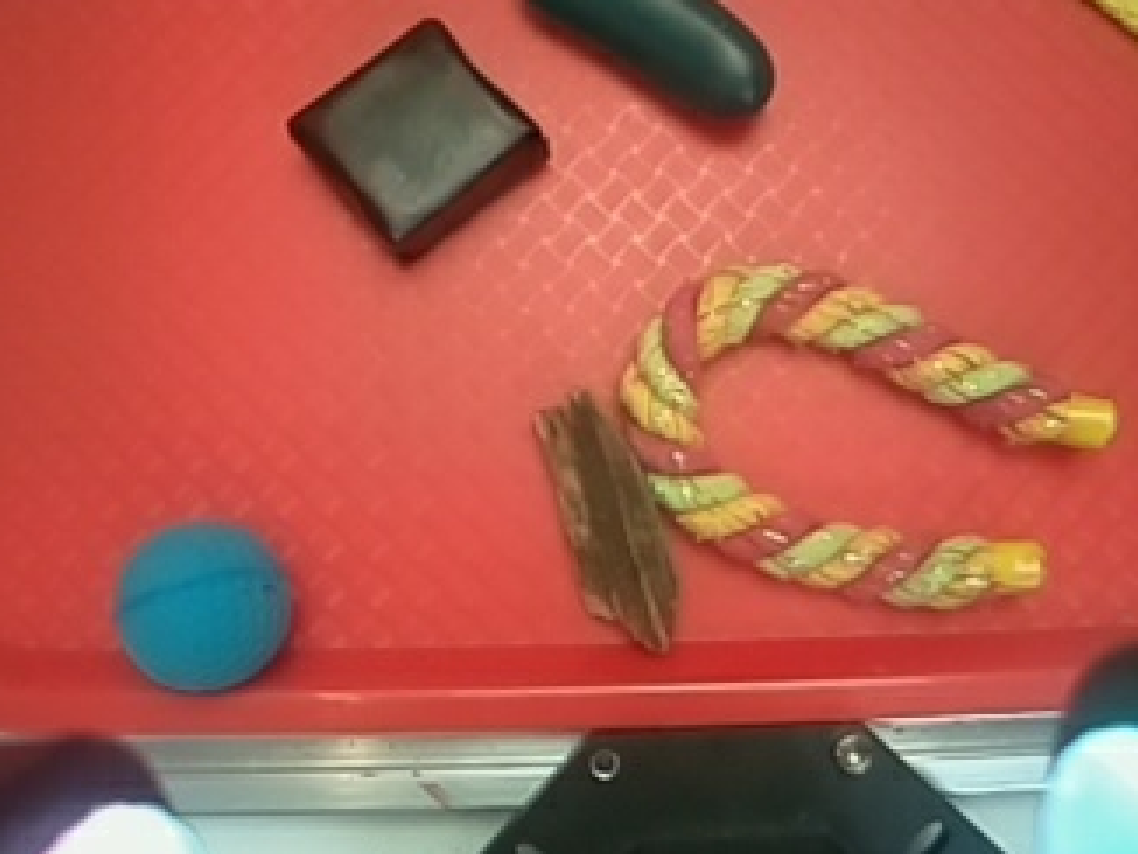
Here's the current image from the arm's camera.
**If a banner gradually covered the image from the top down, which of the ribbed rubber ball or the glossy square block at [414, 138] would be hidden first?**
the glossy square block

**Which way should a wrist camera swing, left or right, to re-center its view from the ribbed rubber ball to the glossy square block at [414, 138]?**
right

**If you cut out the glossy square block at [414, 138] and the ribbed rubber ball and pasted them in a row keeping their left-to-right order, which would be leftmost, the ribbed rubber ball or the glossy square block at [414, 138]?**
the ribbed rubber ball

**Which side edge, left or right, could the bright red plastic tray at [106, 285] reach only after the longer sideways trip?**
right

